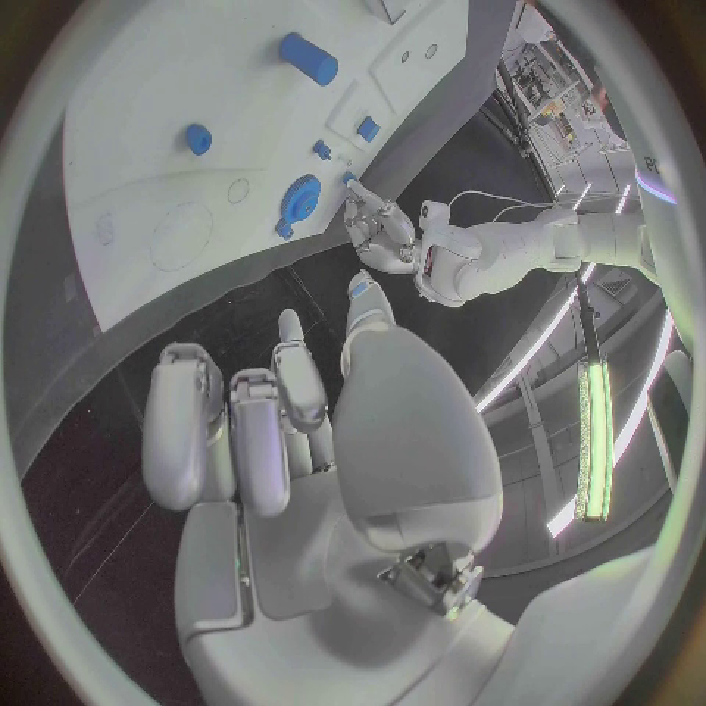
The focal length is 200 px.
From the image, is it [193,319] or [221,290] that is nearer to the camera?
[221,290]

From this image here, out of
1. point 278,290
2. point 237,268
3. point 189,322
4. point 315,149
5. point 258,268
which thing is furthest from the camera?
point 278,290

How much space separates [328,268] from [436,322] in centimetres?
61.7

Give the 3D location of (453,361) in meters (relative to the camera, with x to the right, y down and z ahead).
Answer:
(0.620, 0.038, 1.057)

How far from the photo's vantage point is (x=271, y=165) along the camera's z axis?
15.8 cm

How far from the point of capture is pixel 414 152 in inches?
15.34

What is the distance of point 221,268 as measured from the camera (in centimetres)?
21.6

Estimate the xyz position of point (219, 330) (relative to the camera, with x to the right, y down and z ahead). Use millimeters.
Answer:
(-504, -72, 691)

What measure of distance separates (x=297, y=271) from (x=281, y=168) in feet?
2.74

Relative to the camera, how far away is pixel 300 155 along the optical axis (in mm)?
176

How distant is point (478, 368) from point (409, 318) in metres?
0.53

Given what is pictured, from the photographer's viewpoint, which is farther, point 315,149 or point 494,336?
point 494,336

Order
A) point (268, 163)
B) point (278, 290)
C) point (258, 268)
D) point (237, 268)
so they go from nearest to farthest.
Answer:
point (268, 163) < point (237, 268) < point (258, 268) < point (278, 290)

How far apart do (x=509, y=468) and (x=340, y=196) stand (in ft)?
9.28

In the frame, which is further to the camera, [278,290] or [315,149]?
[278,290]

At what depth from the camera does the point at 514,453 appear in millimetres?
1805

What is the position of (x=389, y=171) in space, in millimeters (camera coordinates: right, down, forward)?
(100, -348, 394)

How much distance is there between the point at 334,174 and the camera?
10.11 inches

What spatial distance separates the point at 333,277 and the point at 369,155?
27.88 inches

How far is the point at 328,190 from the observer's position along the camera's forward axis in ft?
0.94

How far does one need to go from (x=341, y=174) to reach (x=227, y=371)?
28.28 inches

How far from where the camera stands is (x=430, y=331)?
103.2 cm

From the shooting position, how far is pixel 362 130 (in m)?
0.19
